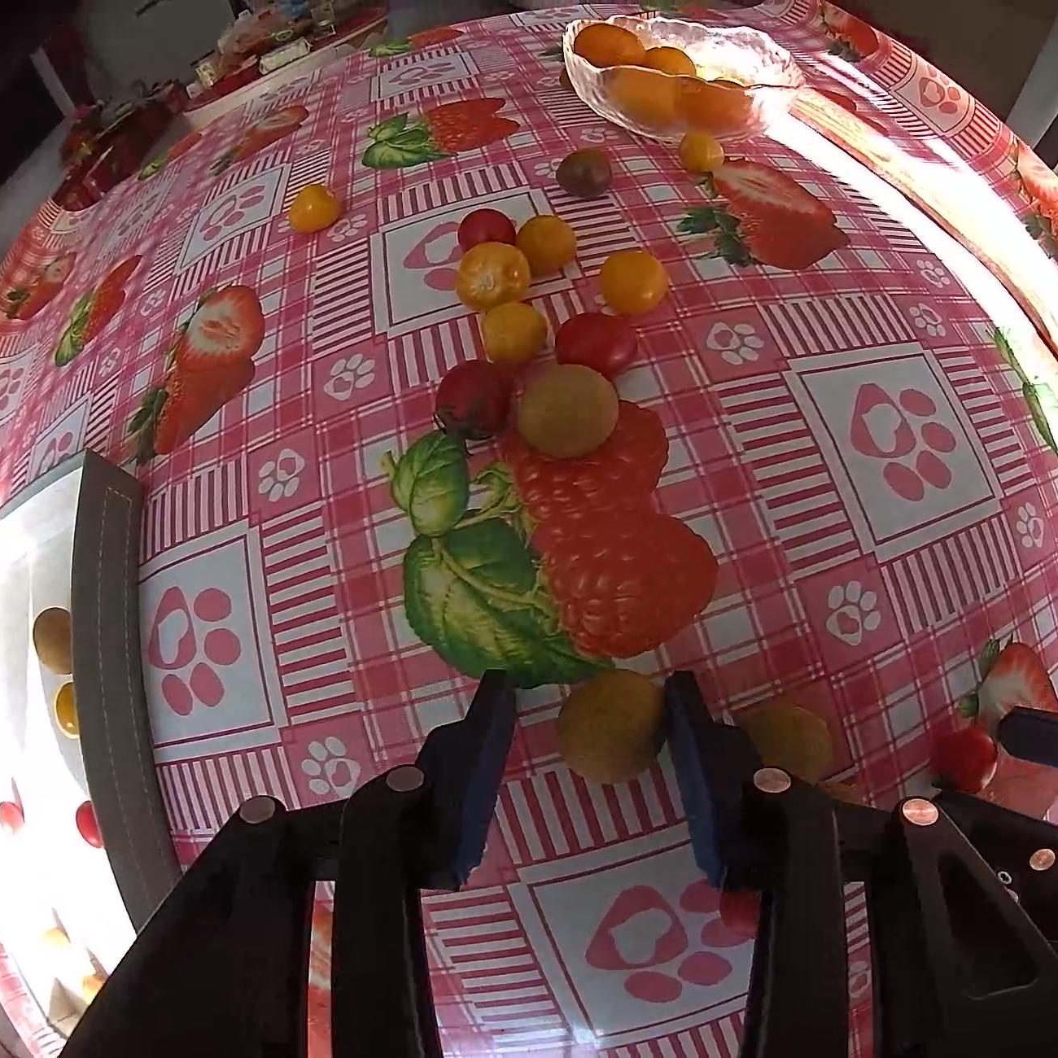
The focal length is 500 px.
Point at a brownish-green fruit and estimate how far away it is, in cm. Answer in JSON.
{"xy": [612, 724], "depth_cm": 10.9}
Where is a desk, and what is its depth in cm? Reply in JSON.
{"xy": [869, 505], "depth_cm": 14.0}
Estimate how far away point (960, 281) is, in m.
0.169
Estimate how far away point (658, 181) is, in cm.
17.7
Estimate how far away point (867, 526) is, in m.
0.139
